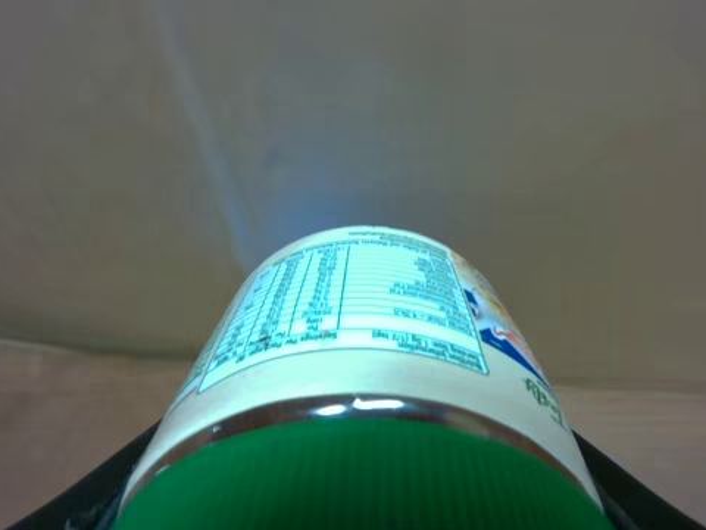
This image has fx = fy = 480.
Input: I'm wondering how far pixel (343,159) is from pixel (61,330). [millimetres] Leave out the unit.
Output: 377
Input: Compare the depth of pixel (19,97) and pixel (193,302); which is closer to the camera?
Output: pixel (19,97)
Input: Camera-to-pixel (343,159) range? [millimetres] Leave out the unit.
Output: 289
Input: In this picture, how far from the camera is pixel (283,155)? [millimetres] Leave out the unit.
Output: 293
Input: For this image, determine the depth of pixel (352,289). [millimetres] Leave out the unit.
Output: 78
